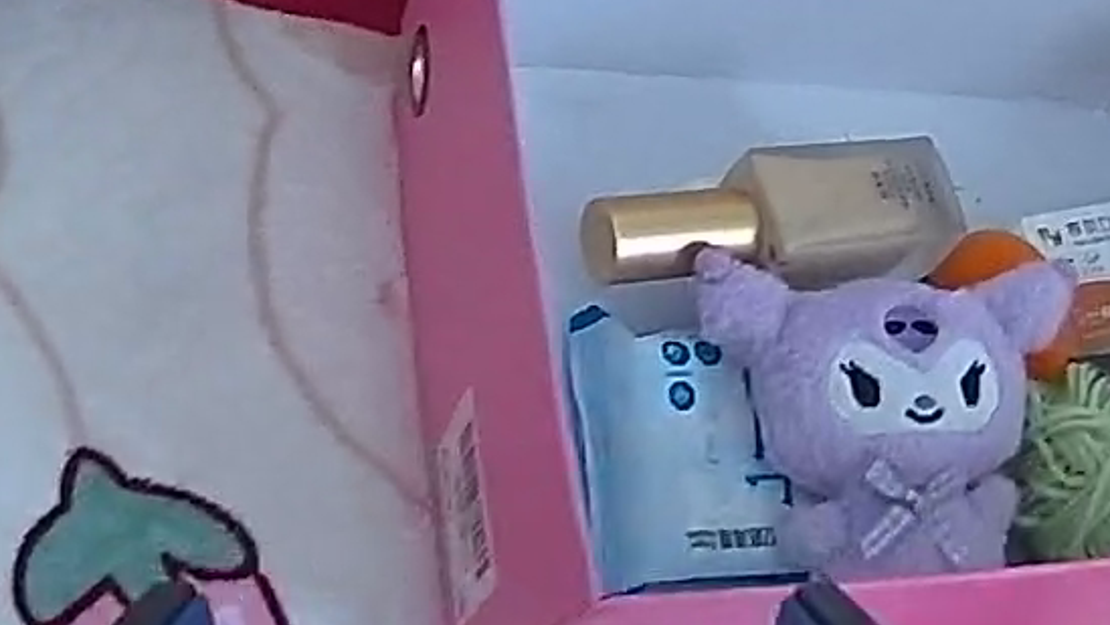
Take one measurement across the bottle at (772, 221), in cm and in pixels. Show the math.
Physical span ≈ 3.5 cm
Edges: (768, 149), (776, 272)
Span in pixels = √((776 - 768)² + (272 - 149)²) = 123 px
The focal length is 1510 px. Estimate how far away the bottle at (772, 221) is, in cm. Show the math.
Depth = focal length × physical span / span in pixels = 1510 × 3.5 / 123 = 43.0 cm
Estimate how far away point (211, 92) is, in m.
0.431
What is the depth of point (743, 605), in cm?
29.8
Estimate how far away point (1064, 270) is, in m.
0.400
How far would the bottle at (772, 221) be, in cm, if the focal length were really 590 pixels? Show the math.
Depth = focal length × physical span / span in pixels = 590 × 3.5 / 123 = 16.8 cm
